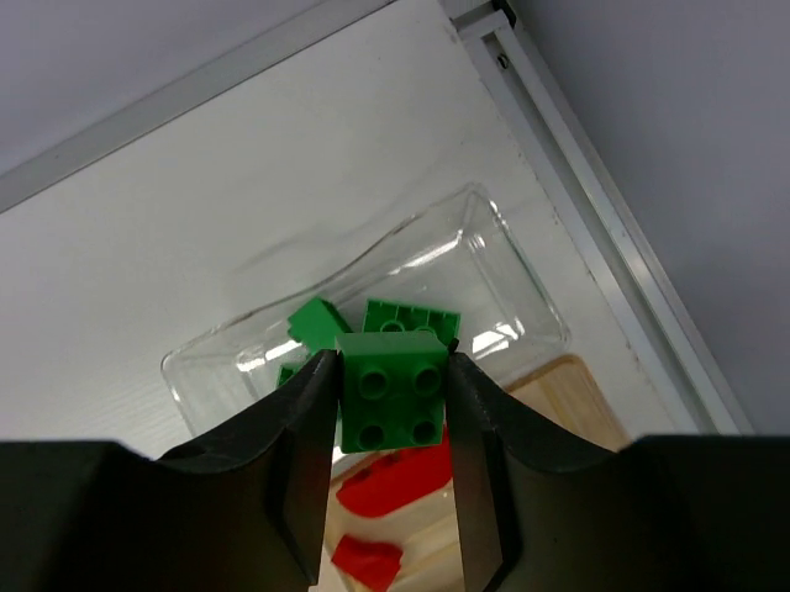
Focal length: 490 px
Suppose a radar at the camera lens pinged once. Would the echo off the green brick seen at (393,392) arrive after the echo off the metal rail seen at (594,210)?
no
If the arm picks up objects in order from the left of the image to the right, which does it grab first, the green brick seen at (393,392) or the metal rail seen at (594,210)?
the green brick
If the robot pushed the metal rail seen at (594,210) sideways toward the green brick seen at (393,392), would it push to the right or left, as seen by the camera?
left
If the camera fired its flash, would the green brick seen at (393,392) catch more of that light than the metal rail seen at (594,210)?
yes
